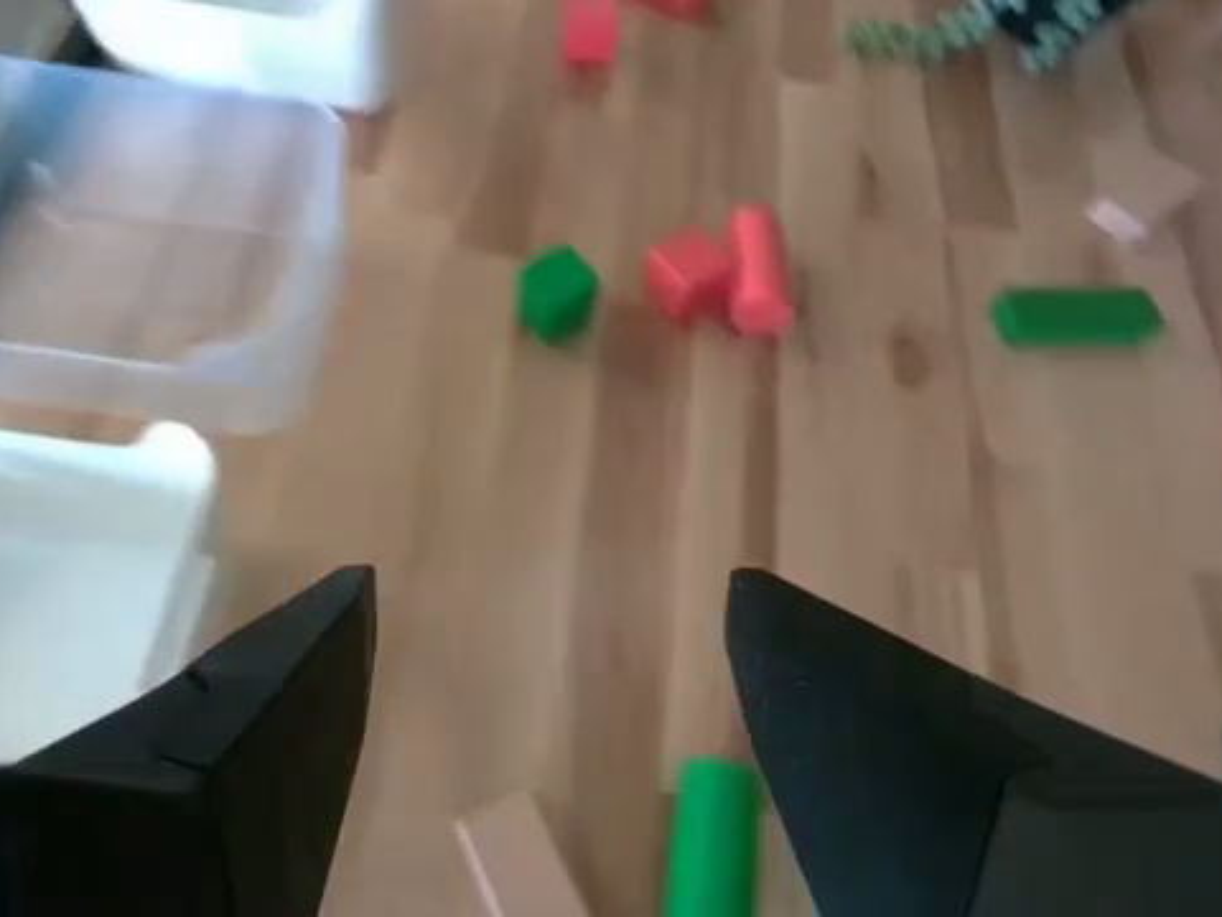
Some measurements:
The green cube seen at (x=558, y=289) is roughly 38 mm across.
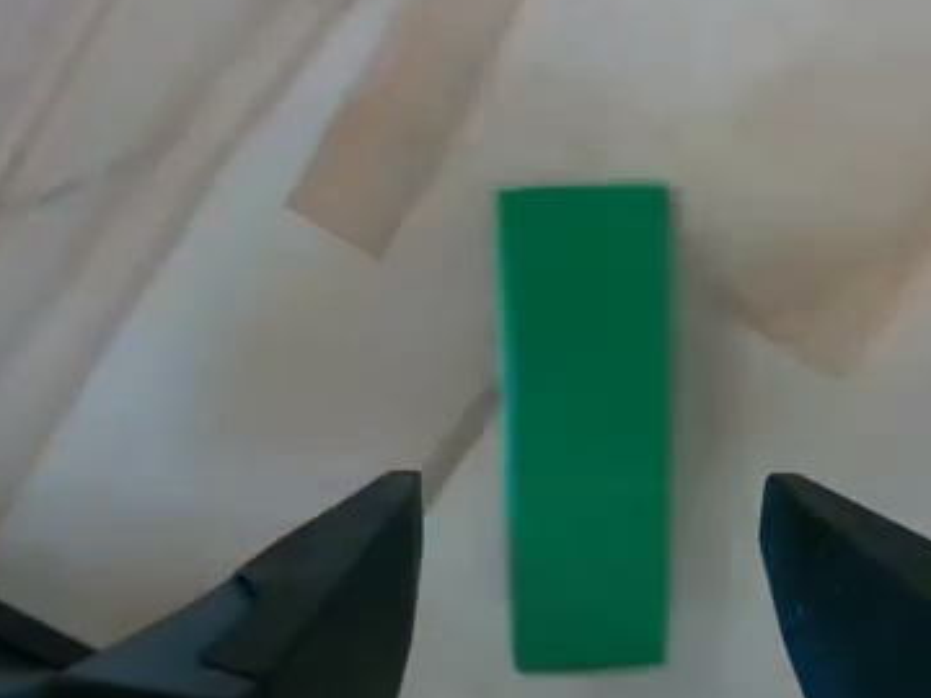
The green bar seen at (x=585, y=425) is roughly 24 mm across.
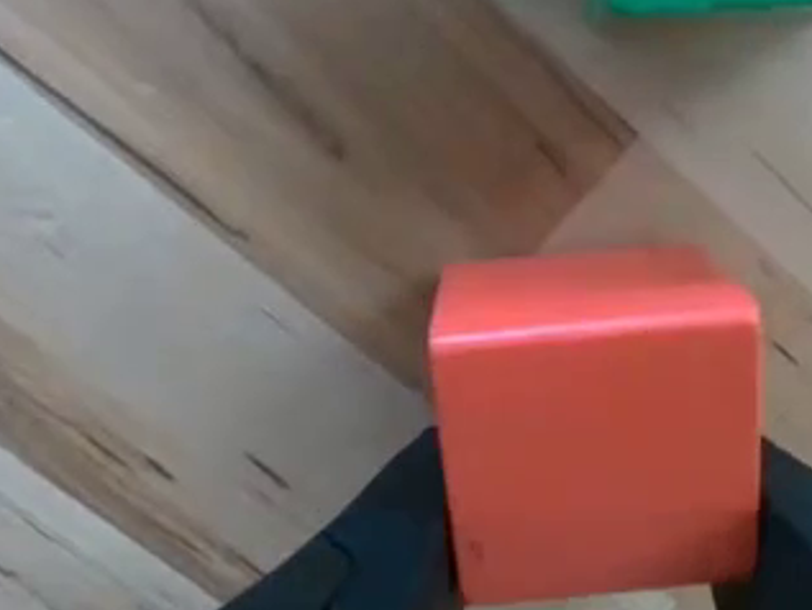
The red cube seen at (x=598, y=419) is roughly 30 mm across.
